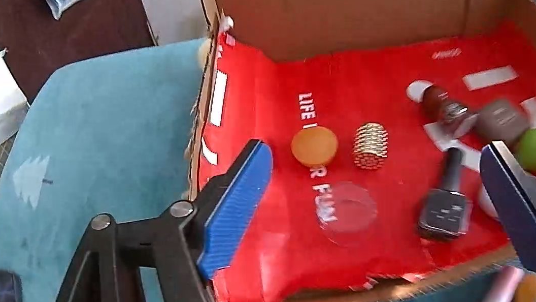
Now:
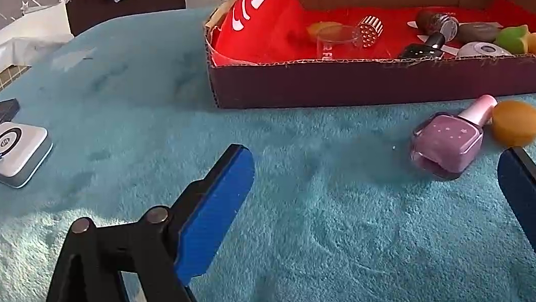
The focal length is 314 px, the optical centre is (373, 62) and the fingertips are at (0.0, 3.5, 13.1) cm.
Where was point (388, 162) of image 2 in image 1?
out of view
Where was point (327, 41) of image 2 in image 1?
[318, 163]
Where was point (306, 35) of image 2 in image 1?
[289, 143]
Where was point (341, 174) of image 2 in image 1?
out of view
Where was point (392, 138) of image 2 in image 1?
out of view
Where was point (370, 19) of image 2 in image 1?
[372, 130]
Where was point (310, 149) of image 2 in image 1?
out of view
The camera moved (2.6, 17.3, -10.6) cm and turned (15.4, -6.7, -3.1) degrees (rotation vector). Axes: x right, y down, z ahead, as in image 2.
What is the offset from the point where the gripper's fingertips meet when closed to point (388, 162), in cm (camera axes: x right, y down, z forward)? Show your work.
In image 1: out of view, so can't triangulate
Depth by eye ≈ 18.2 cm
Right of the camera ≈ 0.9 cm
Down from the camera ≈ 6.0 cm
From the fingertips = (right, down, depth) − fingertips = (0.9, 6.0, 18.2) − (0.0, 3.5, 13.1) = (0.9, 2.5, 5.1) cm
Between the fingers? no
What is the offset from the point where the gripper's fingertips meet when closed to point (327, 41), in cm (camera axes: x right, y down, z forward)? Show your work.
In image 1: (318, 163)
Lens distortion: small
Corrected for the turn = (318, 163) rotated by (-15.4, 6.7, 3.1) degrees = (342, 262)
Disparity in y = 262 − 41 = 221 px
Pixels from centre = 262 − 62 = 200 px
Depth = (focal length × move down − pixels from centre × move ahead) ÷ disparity = (314 × 17.3 − 200 × (-10.6)) ÷ 221 = (5432.2 − (-2120)) ÷ 221 = 7552.2 ÷ 221 = 34.2 cm
Right of the camera = (x − centre x) × depth ÷ focal length = (327 − 373) × 34.2 ÷ 314 = -5.0 cm
Down from the camera = (y − centre y) × depth ÷ focal length = (41 − 62) × 34.2 ÷ 314 = -2.3 cm
From the fingertips = (right, down, depth) − fingertips = (-5.0, -2.3, 34.2) − (0.0, 3.5, 13.1) = (-5.0, -5.8, 21.1) cm
Between the fingers? no
